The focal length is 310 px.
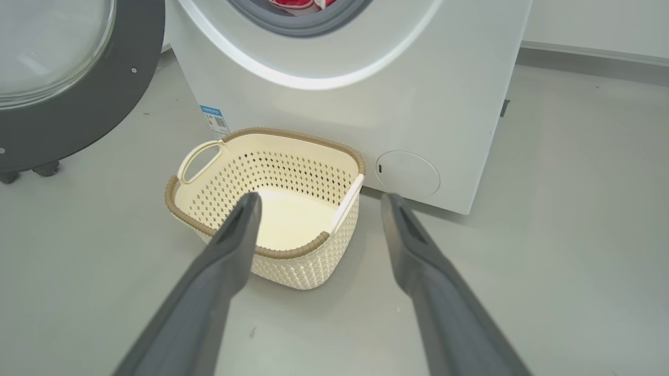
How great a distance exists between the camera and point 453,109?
1.213 feet

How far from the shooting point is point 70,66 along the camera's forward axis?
13.41 inches

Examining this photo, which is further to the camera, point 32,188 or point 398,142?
point 32,188

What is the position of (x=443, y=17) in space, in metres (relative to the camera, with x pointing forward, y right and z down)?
(0.303, 0.106, -0.167)

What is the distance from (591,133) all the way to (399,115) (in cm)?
44.8

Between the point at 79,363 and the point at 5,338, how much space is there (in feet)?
0.514

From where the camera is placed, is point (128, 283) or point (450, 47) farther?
point (128, 283)

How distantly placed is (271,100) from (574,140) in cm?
56.1

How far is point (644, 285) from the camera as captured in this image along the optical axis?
409mm

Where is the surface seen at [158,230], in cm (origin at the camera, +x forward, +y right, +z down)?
(53.9, -32.0, 7.7)

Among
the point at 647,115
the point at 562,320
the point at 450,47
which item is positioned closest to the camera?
the point at 450,47

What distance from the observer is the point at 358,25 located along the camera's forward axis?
14.00 inches

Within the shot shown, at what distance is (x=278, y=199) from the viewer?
22.09 inches

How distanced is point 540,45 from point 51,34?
93.8 cm

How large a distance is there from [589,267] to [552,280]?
5.8 cm

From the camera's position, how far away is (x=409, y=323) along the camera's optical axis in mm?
396

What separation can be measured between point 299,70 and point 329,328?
351 mm

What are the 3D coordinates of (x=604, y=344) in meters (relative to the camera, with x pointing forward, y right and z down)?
(0.368, 0.303, 0.176)

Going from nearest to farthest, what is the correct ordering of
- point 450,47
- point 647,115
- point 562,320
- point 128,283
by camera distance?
point 450,47 < point 562,320 < point 128,283 < point 647,115

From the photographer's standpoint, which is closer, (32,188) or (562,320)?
(562,320)

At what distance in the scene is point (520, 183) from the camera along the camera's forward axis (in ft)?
1.769

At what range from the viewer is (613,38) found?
67.4 centimetres

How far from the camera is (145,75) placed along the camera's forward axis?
417 mm
